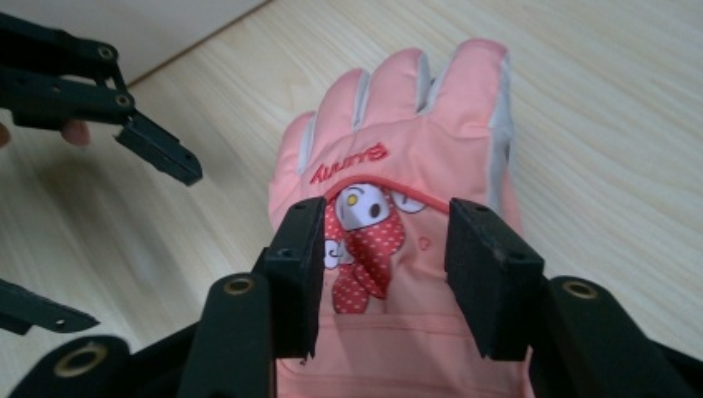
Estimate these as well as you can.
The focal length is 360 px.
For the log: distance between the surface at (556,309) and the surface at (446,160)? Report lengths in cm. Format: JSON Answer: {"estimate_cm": 5.7}
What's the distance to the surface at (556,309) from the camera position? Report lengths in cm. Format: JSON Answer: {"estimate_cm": 6.1}
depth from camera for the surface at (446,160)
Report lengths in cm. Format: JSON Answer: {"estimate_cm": 10.9}
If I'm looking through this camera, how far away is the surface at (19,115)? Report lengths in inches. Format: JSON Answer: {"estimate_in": 6.2}
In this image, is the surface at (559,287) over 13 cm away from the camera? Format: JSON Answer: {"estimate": false}
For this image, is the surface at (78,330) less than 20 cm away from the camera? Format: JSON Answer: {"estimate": true}
